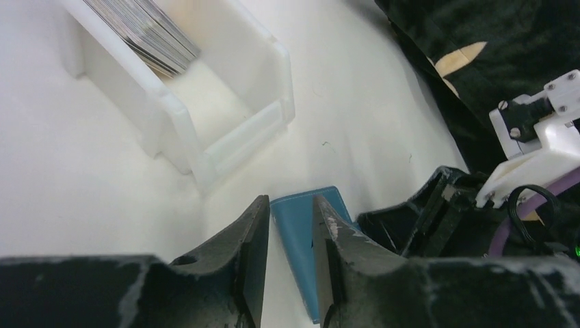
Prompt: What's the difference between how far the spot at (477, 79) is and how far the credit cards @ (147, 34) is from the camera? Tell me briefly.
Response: 0.190 metres farther.

